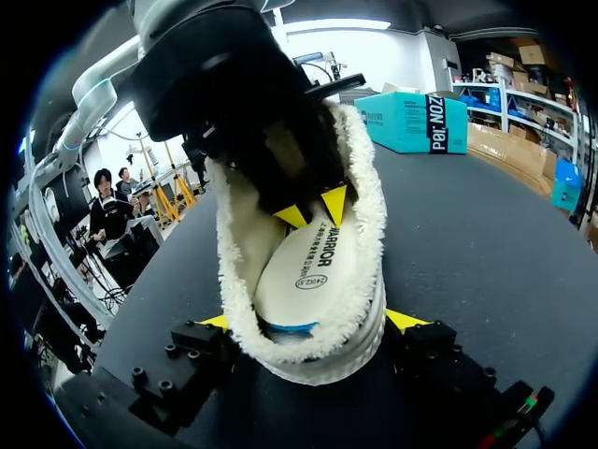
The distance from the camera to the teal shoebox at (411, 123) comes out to 0.34 m.
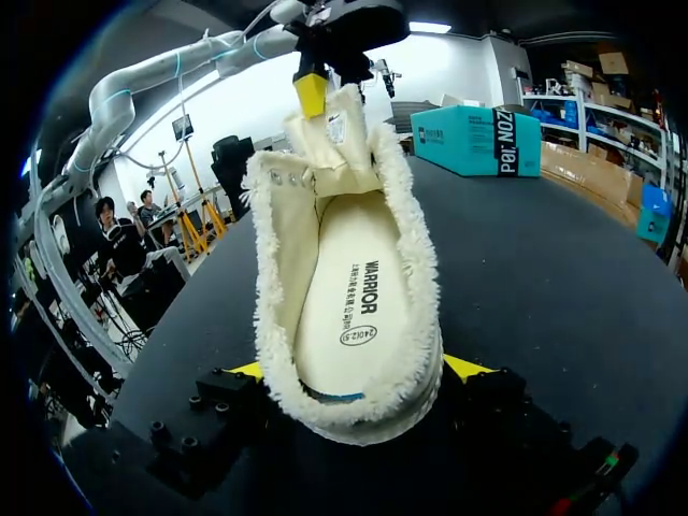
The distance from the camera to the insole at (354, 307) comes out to 0.11 m.
